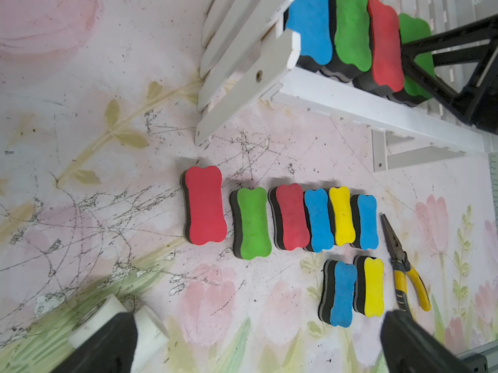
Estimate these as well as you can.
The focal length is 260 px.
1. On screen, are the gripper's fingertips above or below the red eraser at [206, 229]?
below
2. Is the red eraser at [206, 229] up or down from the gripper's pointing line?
down
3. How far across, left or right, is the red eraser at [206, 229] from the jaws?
left: 51mm
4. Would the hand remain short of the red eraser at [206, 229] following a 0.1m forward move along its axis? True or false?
true
